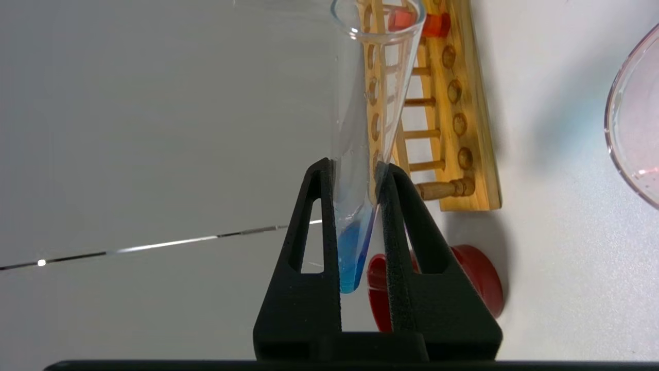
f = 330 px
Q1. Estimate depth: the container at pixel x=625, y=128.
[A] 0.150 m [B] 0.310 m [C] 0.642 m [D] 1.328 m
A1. A

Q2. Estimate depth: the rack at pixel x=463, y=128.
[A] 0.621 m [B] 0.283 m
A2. B

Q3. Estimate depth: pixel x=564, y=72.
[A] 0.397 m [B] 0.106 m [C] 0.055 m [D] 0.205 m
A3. D

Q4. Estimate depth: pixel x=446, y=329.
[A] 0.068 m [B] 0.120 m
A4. A

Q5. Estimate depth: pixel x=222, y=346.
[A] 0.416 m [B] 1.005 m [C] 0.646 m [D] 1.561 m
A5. A

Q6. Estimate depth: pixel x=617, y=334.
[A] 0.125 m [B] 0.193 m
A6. B

